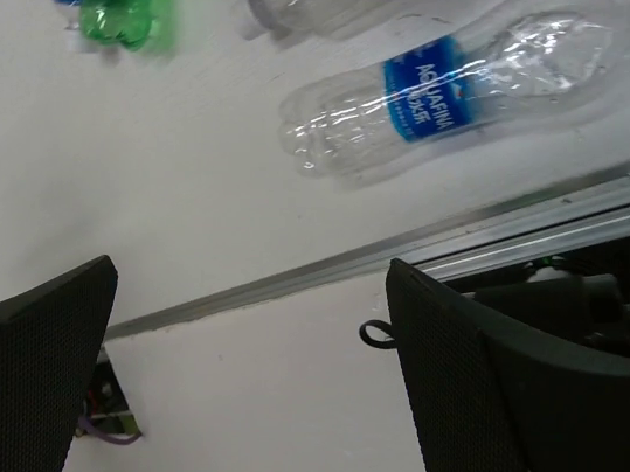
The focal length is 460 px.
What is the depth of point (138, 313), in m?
0.54
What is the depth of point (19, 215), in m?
0.65
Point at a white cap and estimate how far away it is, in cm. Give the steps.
Position in the image: (247, 23)
Opposite edges: (236, 3), (256, 37)
Size in the image = sqrt((256 - 236)^2 + (37 - 3)^2) = 39 px
Physical size ≈ 3.0 cm
Distance from the camera = focal length * physical size / size in the image = 460 * 3.0 / 39 = 35.4 cm
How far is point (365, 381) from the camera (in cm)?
39.2
